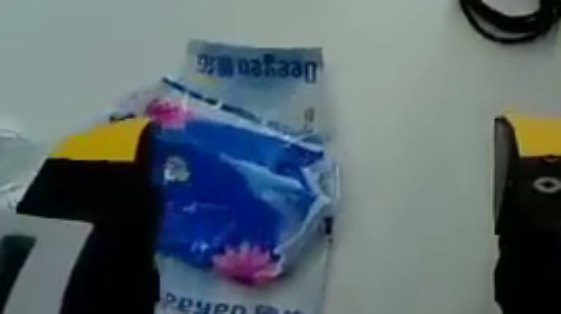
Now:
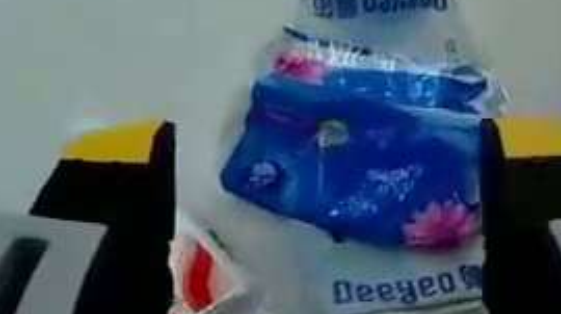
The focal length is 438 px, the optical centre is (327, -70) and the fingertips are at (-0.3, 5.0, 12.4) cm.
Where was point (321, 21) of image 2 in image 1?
[201, 77]
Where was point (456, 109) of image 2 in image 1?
[283, 171]
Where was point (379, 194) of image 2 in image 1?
[202, 228]
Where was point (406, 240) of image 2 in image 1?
[213, 269]
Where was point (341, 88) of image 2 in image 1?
[189, 135]
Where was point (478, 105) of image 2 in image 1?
[307, 170]
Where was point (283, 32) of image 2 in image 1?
[162, 82]
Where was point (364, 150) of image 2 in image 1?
[201, 189]
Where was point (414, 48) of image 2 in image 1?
[276, 113]
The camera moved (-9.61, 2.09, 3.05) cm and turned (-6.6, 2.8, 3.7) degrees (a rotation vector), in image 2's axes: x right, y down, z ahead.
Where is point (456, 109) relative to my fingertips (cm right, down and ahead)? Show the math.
Same point in image 1: (283, 171)
Lens distortion: too large to triangulate
Depth: about 21.9 cm
Right of the camera: about 7.1 cm
Down from the camera: about 9.8 cm
Offset = (right, down, depth) - fingertips = (7.1, 9.8, 21.9) - (-0.3, 5.0, 12.4) = (7.4, 4.8, 9.5) cm
Would the fingertips close on that exact spot? no
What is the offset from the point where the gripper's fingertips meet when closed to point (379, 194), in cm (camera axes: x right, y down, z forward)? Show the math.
Same point in image 1: (202, 228)
Lens distortion: too large to triangulate
Depth: about 18.2 cm
Right of the camera: about 2.5 cm
Down from the camera: about 12.6 cm
Offset = (right, down, depth) - fingertips = (2.5, 12.6, 18.2) - (-0.3, 5.0, 12.4) = (2.8, 7.6, 5.8) cm
Would the fingertips close on that exact spot? no
